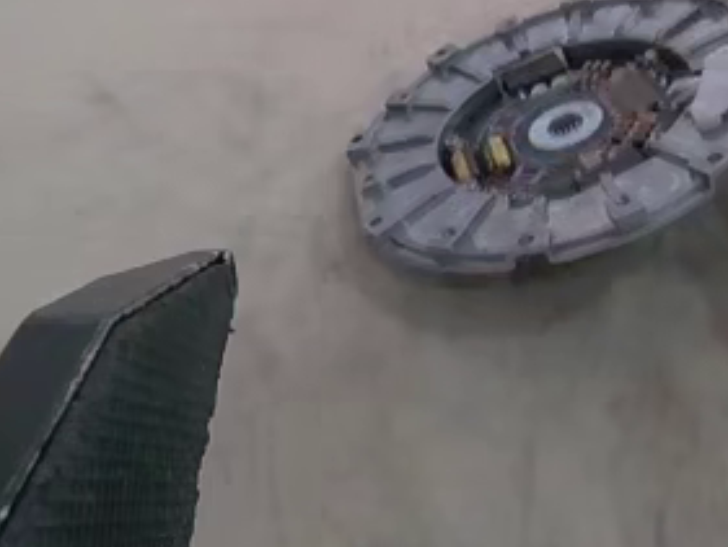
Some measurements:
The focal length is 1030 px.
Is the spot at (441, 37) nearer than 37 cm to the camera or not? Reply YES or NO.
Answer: YES
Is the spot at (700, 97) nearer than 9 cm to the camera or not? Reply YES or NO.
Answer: NO
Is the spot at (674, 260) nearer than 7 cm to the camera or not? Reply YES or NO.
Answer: NO
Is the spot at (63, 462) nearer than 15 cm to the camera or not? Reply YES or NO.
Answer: YES
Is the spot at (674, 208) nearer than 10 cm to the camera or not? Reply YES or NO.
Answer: NO
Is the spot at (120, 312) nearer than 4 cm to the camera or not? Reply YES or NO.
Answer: NO
